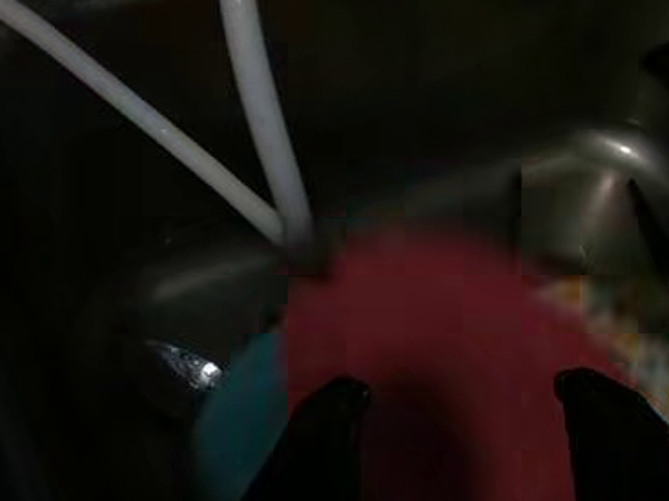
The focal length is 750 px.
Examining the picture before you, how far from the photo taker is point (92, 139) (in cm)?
36.7

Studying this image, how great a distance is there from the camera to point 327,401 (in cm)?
9.7

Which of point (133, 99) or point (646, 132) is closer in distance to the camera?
point (133, 99)

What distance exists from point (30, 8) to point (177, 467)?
9.18 inches

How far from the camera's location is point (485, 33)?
0.474 m

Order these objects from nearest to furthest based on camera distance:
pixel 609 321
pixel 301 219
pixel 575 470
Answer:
pixel 575 470 < pixel 301 219 < pixel 609 321

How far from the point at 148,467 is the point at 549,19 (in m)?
0.371

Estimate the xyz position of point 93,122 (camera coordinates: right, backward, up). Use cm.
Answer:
(-11.2, -36.3, 5.9)

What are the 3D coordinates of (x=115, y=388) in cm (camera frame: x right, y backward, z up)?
(-11.9, -41.3, -7.6)

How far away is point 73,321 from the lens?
0.404m

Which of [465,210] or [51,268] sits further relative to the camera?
[465,210]

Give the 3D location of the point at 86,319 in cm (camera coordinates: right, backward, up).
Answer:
(-13.4, -41.4, -3.8)

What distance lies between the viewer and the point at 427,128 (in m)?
0.511

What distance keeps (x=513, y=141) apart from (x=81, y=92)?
328 millimetres

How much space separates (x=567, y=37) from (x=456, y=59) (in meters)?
0.089

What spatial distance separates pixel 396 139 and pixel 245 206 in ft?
0.746

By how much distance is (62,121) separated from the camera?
35.1cm

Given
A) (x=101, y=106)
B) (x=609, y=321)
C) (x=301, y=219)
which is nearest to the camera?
(x=301, y=219)

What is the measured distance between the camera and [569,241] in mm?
536

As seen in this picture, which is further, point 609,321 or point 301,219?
point 609,321

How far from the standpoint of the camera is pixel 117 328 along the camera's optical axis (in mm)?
434

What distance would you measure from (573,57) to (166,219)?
303 mm

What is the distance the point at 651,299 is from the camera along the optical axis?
48.8 cm
